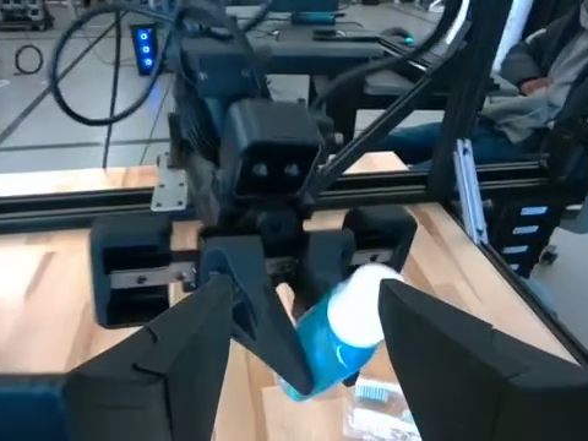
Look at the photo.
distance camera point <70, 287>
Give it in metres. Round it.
0.46 meters.

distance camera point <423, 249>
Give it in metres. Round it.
0.55 meters.

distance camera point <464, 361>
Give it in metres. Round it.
0.07 meters.

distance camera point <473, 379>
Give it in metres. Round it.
0.07 meters.

